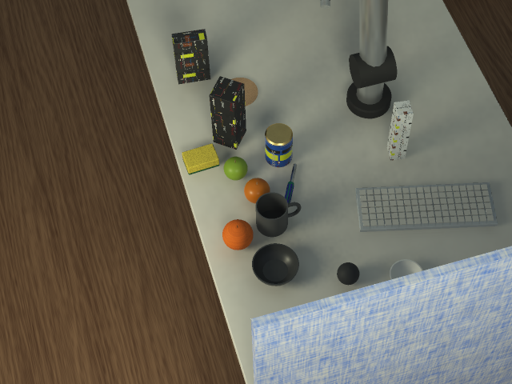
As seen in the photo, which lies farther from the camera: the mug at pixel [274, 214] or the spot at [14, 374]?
The spot at [14, 374] is farther.
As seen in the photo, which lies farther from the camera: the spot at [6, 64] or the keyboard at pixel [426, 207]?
The spot at [6, 64] is farther.
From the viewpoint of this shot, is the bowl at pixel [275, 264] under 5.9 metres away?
yes
